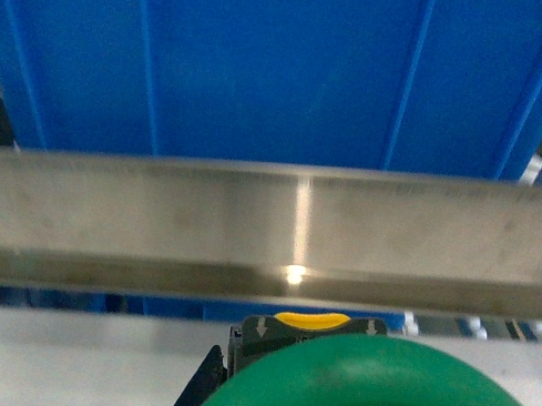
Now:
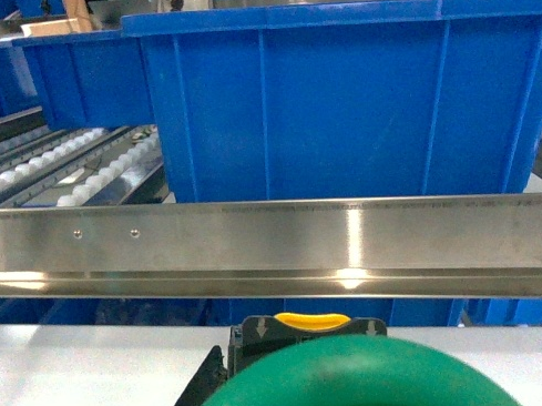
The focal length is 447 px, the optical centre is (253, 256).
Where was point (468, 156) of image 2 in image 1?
[457, 123]
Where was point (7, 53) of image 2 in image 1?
out of view
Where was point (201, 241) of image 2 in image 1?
[62, 213]
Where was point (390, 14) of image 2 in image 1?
out of view
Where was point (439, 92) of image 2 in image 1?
[431, 16]
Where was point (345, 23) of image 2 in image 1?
out of view
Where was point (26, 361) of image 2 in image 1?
out of view
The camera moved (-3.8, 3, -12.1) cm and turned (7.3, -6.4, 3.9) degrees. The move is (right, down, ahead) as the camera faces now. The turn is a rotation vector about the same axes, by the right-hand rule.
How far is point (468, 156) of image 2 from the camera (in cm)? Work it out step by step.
Same point in image 1: (457, 123)
Lens distortion: small
With the camera's turn undone = (457, 123) rotated by (-7.3, 6.4, -3.9) degrees = (505, 162)
Shift in x = 505 - 468 = 37 px
Pixels from centre = 505 - 253 = 252 px
Depth = (focal length * move right - pixels from centre * move ahead) / shift = (447 * (-3.8) - 252 * (-12.1)) / 37 = (-1698.6 - (-3049.2)) / 37 = 1350.6 / 37 = 36.5 cm
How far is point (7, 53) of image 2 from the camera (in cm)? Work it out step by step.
Same point in image 1: out of view, so can't triangulate
Depth ≈ 99.0 cm
